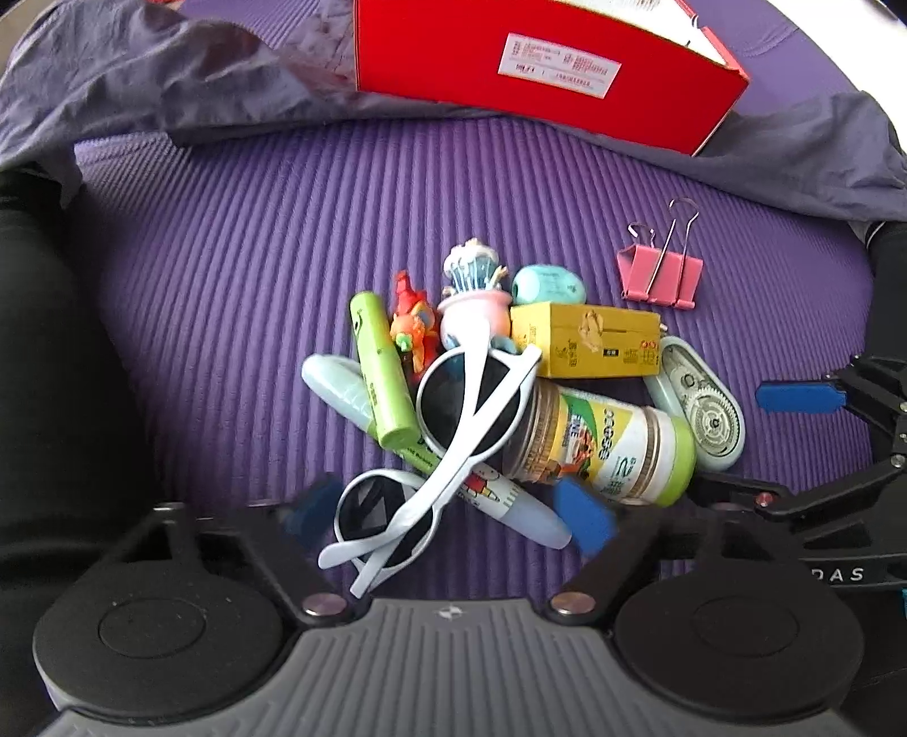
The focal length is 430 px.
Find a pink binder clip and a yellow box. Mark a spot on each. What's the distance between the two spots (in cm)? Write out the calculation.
Pink binder clip: pixel (656, 277), depth ≈ 22.8 cm
Yellow box: pixel (584, 341), depth ≈ 17.5 cm
Difference across the image ≈ 8.0 cm
Depth difference = 22.8 − 17.5 = 5.3 cm
Straight-line distance = √(difference across the image² + depth difference²) = √(8.0² + 5.3²) = 9.6 cm
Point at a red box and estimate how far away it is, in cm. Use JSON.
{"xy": [549, 60], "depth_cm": 22.5}
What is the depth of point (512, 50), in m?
0.222
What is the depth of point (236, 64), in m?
0.213
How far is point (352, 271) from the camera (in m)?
0.225
